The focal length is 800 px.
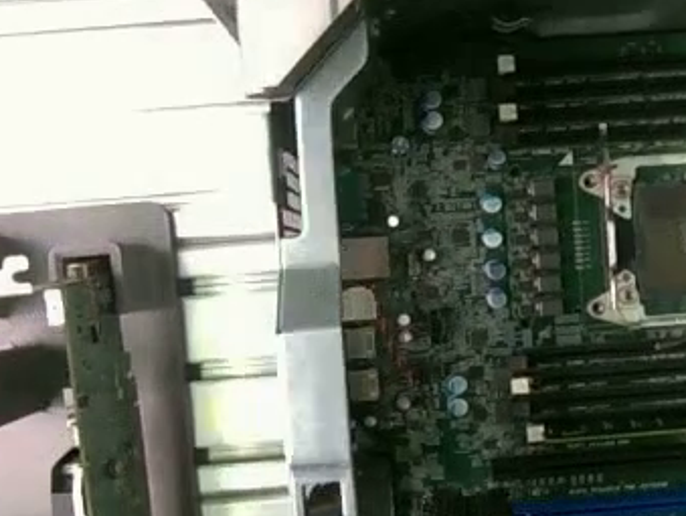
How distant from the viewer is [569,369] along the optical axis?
342mm

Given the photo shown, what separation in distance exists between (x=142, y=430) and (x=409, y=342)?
12.9 cm

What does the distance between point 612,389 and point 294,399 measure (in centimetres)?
19.2

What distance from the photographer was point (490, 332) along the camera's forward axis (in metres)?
0.350

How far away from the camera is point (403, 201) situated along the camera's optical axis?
0.352m

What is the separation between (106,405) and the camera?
1.053ft

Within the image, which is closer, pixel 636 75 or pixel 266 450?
pixel 636 75

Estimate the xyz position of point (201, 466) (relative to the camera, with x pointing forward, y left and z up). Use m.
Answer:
(0.381, 0.066, -0.098)

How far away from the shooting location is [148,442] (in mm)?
377

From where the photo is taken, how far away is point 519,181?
348 mm

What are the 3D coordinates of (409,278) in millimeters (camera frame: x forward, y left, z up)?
(352, -30, -9)

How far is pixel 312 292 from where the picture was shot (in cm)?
21.3

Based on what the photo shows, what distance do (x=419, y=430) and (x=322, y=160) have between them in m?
0.173

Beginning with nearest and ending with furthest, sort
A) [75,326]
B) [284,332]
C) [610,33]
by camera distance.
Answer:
[284,332] → [75,326] → [610,33]

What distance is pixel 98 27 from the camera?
1.260 feet

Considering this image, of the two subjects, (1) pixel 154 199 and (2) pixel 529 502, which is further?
(1) pixel 154 199

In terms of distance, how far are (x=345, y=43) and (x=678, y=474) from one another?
0.815 ft

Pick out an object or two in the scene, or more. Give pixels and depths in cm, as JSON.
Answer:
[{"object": "gpu", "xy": [110, 452], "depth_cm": 31.8}]
